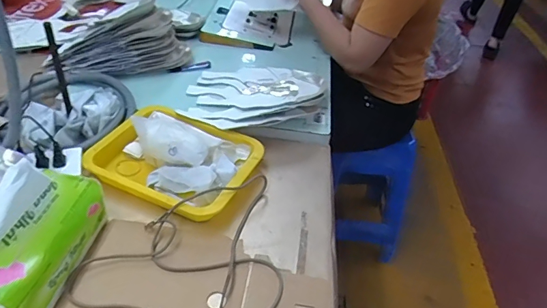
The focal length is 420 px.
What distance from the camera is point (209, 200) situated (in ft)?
2.11

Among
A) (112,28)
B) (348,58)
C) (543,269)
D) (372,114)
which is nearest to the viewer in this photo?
(112,28)

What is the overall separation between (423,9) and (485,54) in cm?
192.6

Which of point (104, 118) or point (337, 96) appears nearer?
point (104, 118)

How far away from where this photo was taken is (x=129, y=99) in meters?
0.81

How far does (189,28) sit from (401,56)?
519 millimetres

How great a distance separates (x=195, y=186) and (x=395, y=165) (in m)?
0.80

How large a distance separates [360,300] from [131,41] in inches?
39.97

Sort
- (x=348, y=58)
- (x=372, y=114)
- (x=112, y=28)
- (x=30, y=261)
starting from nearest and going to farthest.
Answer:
1. (x=30, y=261)
2. (x=112, y=28)
3. (x=348, y=58)
4. (x=372, y=114)

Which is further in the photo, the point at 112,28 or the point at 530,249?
the point at 530,249

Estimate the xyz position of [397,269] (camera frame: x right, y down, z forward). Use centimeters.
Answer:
(41.7, 38.7, 140.1)

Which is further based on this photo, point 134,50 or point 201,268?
point 134,50

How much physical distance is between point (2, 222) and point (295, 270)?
362 millimetres

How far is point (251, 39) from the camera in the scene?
3.445ft

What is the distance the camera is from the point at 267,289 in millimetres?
561

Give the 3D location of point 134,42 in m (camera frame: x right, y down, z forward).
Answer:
(-0.280, -0.224, 0.841)

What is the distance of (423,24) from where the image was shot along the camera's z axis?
0.96 meters

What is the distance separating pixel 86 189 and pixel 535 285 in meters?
1.77

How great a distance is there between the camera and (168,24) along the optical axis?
0.85 m

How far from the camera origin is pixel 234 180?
0.68 m

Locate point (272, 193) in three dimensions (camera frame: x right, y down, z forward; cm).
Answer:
(-0.2, 6.6, 70.3)

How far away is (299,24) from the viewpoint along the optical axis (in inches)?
43.42

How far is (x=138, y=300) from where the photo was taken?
1.743 ft
